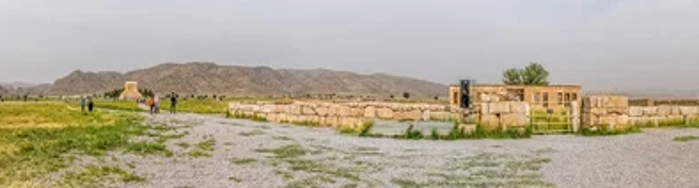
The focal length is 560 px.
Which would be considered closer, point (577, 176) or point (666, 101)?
point (577, 176)

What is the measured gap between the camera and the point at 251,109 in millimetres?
31498

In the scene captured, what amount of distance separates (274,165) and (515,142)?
9.03 m

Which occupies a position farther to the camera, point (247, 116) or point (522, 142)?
point (247, 116)

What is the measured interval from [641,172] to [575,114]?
1096 centimetres

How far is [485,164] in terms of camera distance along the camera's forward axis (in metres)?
13.5

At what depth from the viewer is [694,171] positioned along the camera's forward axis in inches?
474

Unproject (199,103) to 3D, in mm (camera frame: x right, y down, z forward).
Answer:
(-14921, 974, 55669)

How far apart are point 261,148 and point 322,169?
4375mm

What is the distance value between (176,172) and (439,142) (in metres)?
9.36

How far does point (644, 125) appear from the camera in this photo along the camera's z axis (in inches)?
972

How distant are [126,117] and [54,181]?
18450mm

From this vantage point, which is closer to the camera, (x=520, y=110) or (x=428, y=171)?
(x=428, y=171)

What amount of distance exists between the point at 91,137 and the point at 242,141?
183 inches

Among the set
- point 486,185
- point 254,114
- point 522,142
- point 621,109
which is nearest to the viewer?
point 486,185

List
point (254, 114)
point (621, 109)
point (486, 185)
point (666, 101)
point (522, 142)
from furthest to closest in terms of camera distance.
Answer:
point (666, 101), point (254, 114), point (621, 109), point (522, 142), point (486, 185)

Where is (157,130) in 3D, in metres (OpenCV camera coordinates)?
(-7.41, 1.40, 21.52)

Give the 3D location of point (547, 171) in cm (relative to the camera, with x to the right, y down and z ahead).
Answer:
(431, 168, 1235)

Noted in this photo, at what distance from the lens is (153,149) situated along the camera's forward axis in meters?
15.2

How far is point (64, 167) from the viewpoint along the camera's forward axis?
11.9 metres

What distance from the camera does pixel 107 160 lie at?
13.2 meters

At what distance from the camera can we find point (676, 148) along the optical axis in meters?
16.2

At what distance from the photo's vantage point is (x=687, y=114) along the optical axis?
26.3 m
